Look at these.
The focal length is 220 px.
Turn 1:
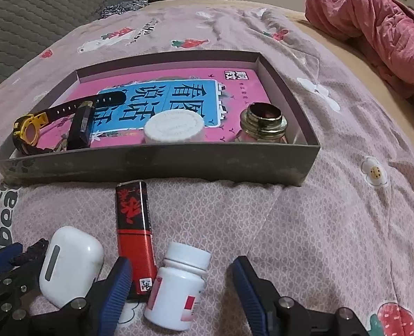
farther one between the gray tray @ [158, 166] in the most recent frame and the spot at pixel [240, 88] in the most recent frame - the spot at pixel [240, 88] in the most recent frame
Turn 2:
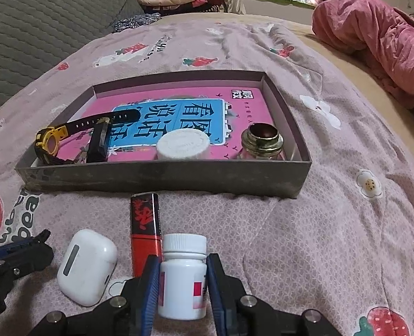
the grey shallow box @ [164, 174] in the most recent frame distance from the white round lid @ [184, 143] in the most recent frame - 0.040 m
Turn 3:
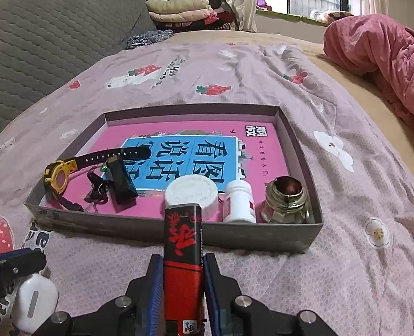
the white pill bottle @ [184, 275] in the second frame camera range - 0.094 m
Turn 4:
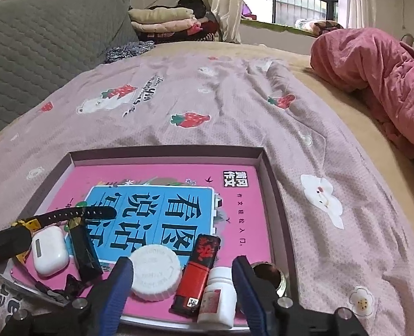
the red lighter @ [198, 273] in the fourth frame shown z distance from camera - 0.162 m
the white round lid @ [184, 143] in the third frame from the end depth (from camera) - 0.191 m
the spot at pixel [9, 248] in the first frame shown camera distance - 0.108 m
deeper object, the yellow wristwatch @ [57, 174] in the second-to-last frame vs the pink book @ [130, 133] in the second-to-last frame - the pink book
